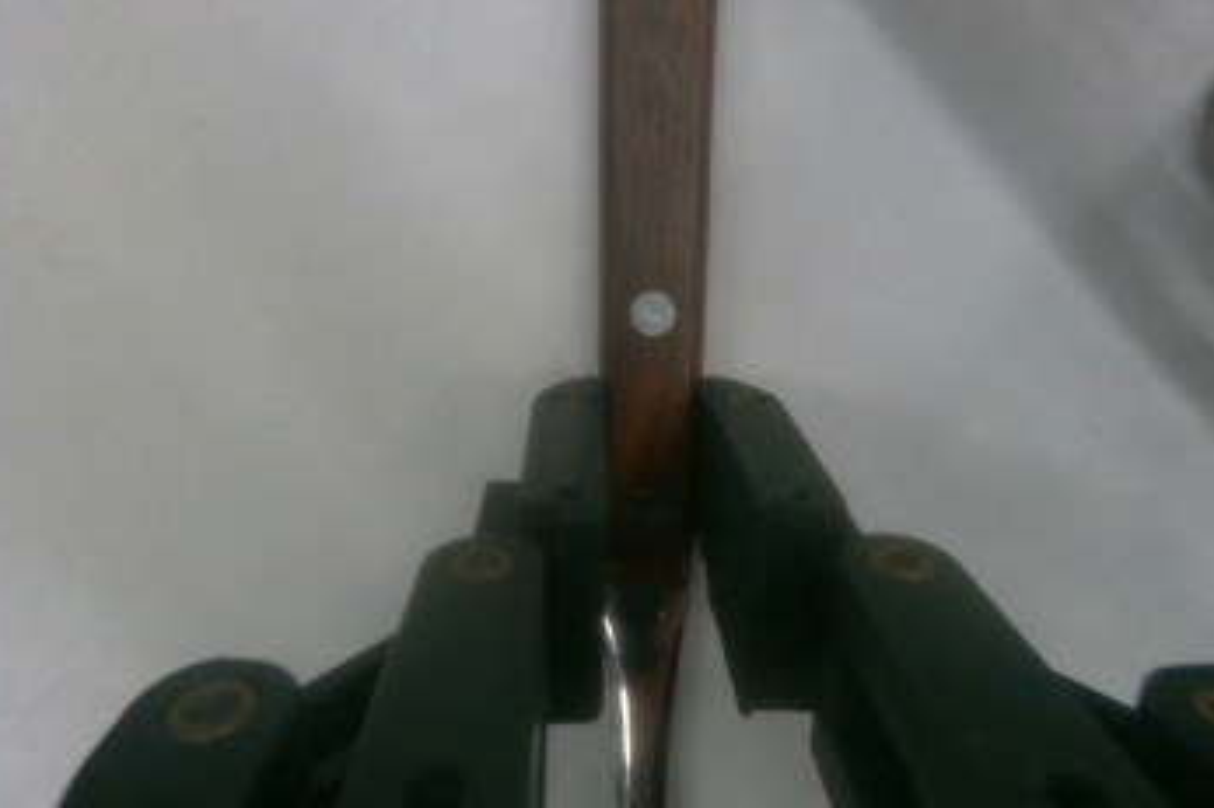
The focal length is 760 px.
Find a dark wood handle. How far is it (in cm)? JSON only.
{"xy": [659, 22], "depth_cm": 8.3}
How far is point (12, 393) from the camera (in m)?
0.12
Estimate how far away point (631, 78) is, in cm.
8.3
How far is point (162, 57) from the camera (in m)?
0.11
